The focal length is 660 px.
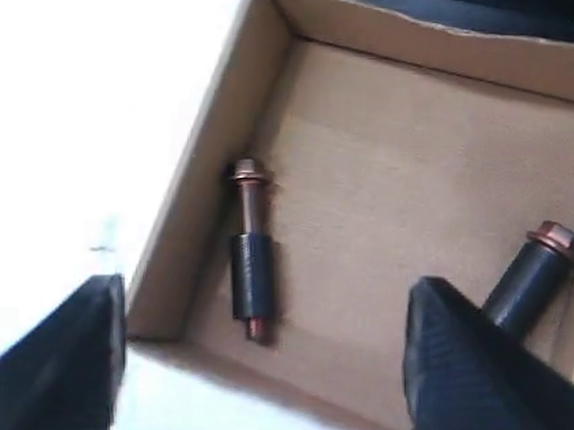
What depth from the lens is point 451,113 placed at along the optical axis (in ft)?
0.920

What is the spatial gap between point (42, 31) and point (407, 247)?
0.212 meters

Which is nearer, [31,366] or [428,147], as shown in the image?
[31,366]

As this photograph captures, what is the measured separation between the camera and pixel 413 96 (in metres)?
0.285

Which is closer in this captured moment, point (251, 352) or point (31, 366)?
point (31, 366)

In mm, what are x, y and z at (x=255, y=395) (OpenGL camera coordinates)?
(-12, -69, -268)

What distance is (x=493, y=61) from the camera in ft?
0.838

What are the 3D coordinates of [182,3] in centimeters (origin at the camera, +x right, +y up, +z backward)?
(-5.1, 10.3, -32.0)

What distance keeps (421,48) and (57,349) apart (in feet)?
0.694

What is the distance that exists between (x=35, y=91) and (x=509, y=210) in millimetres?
228

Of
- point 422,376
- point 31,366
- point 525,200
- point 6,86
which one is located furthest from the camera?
point 6,86

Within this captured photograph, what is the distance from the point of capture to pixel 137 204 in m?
0.305

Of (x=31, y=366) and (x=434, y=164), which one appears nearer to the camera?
(x=31, y=366)

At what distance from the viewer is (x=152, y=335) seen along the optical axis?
266 mm

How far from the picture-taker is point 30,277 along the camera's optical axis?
310 millimetres

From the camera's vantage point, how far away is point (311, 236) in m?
0.284

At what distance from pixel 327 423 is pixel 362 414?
1.4 centimetres

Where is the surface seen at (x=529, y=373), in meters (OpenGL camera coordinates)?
(0.030, -0.020, -0.089)

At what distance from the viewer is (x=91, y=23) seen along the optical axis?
1.081ft

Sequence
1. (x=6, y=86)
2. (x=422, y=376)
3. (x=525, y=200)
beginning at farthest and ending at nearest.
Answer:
(x=6, y=86) > (x=525, y=200) > (x=422, y=376)

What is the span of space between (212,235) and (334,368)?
2.91 inches

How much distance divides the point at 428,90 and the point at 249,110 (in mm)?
76

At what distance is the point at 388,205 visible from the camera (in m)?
0.279
